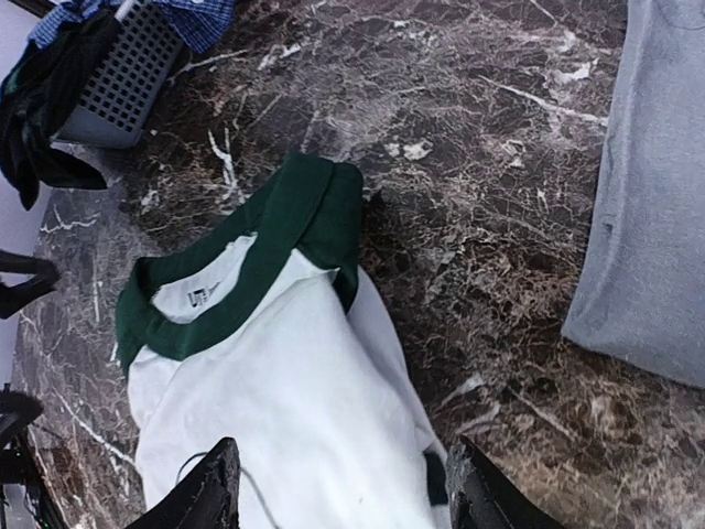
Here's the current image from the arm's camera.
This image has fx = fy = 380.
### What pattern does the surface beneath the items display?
A dark marbled pattern with pale veins.

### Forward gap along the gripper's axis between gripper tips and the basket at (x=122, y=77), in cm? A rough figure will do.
30 cm

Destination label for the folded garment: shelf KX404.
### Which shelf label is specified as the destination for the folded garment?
KX404

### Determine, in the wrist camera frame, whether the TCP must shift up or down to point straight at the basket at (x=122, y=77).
up

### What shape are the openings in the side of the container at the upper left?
Small and roughly square.

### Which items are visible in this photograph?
A white garment with a green collar, a grey cloth, a basket with fabric over it, and black gripper fingers are visible on a marbled surface.

